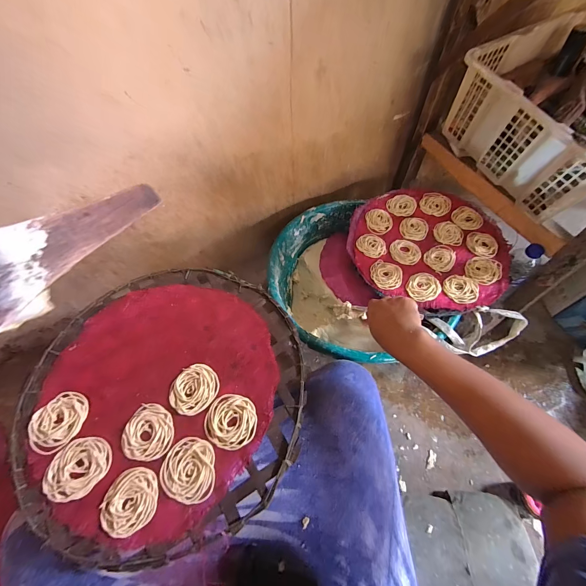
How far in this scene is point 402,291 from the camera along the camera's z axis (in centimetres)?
61.8

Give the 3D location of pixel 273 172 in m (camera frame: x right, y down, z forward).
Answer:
(-0.046, -0.294, 0.698)

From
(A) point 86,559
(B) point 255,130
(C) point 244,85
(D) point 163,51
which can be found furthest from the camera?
(B) point 255,130

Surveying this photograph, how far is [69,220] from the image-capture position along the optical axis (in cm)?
20.8

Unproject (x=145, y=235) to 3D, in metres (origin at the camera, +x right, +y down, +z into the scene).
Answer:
(-0.331, -0.132, 0.665)

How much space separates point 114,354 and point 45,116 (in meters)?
0.370

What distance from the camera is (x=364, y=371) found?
0.514 meters

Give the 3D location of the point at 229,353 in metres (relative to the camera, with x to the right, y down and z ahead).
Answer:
(-0.101, 0.096, 0.474)

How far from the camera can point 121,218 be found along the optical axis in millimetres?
232

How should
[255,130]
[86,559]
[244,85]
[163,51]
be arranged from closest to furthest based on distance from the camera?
1. [86,559]
2. [163,51]
3. [244,85]
4. [255,130]

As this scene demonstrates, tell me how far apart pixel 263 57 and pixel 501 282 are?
2.101ft

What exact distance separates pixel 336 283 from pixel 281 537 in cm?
49.5

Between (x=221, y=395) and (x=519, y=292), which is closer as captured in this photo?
(x=221, y=395)

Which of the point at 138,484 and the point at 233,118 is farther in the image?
the point at 233,118

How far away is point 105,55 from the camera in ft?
1.361

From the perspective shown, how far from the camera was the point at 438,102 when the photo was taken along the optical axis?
69.8cm

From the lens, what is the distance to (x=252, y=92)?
0.536m

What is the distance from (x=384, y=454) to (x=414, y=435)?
0.238 meters

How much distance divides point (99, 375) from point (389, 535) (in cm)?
47.3

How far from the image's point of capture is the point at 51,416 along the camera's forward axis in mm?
434

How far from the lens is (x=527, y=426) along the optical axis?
30.0 centimetres

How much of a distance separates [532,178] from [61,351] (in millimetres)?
907
